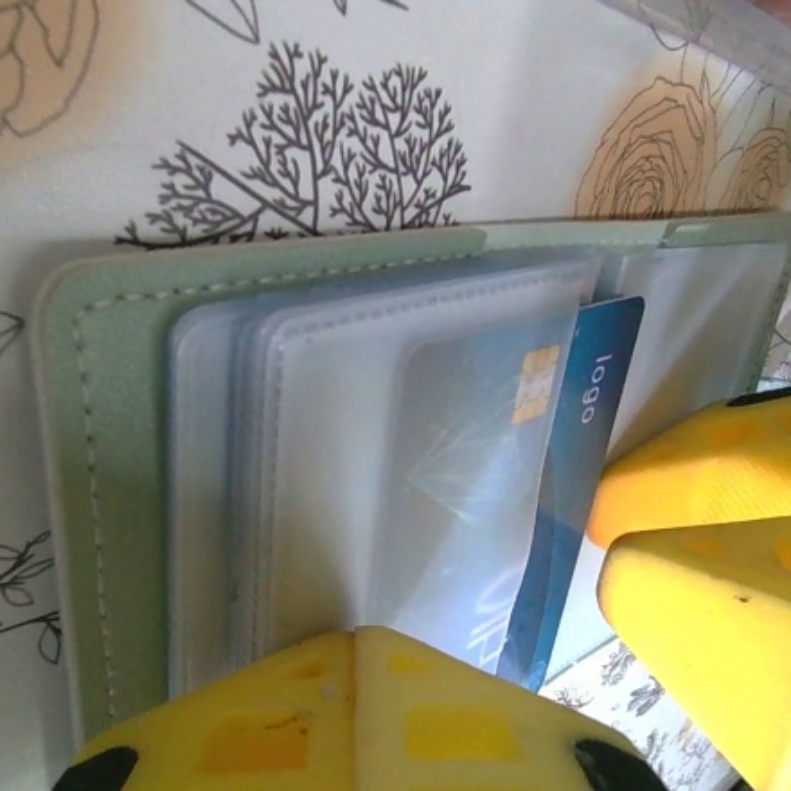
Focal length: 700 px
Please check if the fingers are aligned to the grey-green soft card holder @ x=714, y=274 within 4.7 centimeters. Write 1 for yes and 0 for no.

0

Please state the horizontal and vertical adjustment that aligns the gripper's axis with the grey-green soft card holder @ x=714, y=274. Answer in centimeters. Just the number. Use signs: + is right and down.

7.1, -3.6

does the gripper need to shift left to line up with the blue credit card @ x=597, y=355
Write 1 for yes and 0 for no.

0

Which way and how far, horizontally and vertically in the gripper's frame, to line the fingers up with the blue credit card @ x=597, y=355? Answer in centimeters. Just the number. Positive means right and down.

3.8, -3.2

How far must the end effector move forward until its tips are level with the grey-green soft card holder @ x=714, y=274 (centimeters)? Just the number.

6.5

